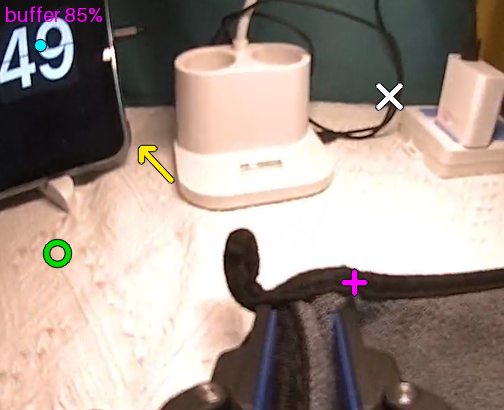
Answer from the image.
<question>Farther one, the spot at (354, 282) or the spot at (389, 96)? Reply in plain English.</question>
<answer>Of the two, the spot at (354, 282) and the spot at (389, 96), the farther is the spot at (389, 96).</answer>
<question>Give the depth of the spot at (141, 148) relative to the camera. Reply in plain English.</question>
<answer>The distance from the camera to the spot at (141, 148) is 28.5 centimeters.</answer>
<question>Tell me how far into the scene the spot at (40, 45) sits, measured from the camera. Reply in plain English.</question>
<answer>The camera depth at the spot at (40, 45) is 21.9 centimeters.</answer>
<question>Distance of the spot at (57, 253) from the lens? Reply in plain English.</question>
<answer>The distance between the lens and the spot at (57, 253) is 20.1 centimeters.</answer>
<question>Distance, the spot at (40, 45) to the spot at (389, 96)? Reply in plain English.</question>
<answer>The real-world distance between the spot at (40, 45) and the spot at (389, 96) is approximately 28.0 centimeters.</answer>
